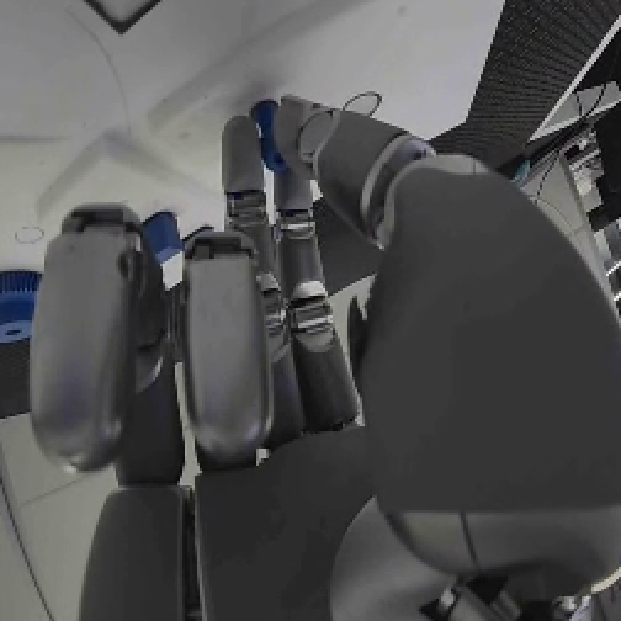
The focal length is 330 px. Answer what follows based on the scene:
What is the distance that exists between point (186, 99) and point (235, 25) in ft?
0.099

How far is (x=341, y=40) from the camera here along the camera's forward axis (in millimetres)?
104

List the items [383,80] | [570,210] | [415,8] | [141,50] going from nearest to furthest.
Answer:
1. [141,50]
2. [415,8]
3. [383,80]
4. [570,210]

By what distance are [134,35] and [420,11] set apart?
0.346 feet

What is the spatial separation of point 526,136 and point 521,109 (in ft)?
0.479

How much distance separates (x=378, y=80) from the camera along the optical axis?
0.136 m

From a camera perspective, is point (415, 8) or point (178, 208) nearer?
point (415, 8)

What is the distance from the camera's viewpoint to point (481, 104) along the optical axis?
22.2 centimetres

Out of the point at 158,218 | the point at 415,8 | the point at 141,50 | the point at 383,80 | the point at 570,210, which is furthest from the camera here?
the point at 570,210

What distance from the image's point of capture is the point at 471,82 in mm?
174

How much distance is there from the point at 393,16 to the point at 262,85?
55mm

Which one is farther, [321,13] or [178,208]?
[178,208]

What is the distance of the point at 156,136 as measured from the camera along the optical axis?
11.6 centimetres

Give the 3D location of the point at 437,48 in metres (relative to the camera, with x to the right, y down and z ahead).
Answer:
(0.059, -0.100, 0.129)

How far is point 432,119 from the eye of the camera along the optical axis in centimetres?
20.1

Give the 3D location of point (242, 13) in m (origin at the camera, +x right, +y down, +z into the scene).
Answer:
(-0.023, -0.070, 0.083)

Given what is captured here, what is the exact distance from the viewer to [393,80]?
0.141m

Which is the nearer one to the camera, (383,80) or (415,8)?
(415,8)

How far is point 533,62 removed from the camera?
18.0cm

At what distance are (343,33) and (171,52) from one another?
0.200ft

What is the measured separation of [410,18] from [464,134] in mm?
200

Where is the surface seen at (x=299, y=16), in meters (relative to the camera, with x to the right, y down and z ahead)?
(-0.006, -0.074, 0.089)

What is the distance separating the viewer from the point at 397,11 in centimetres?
10.0
